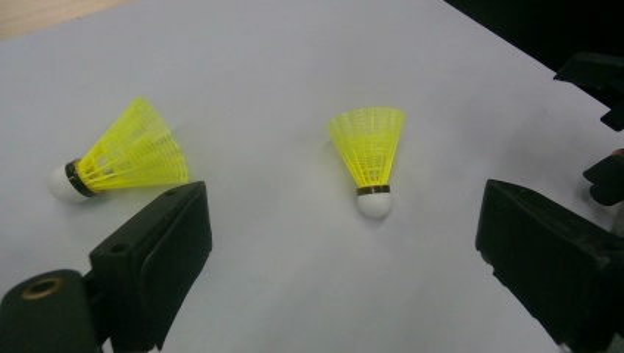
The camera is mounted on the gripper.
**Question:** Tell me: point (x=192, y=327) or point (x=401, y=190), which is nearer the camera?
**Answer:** Point (x=192, y=327) is closest.

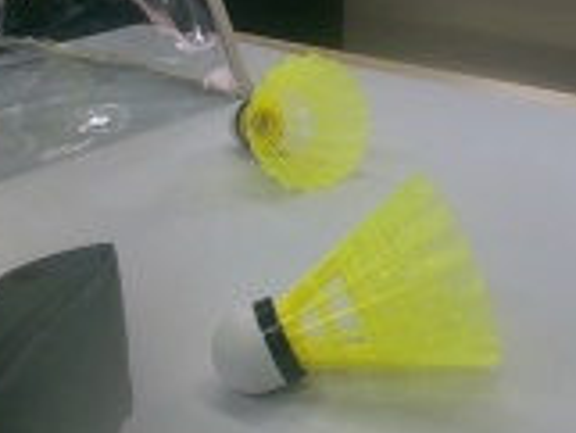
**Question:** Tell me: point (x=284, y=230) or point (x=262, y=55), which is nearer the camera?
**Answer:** Point (x=284, y=230) is closest.

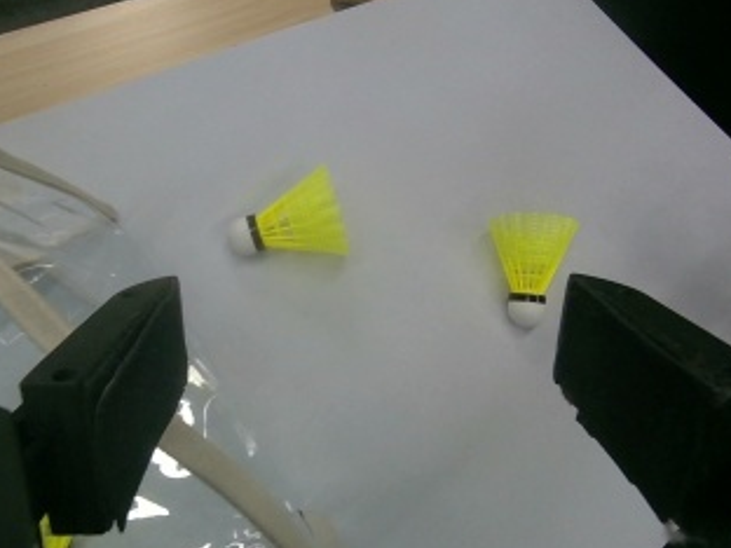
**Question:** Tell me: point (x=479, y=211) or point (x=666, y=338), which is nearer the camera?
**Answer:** Point (x=666, y=338) is closest.

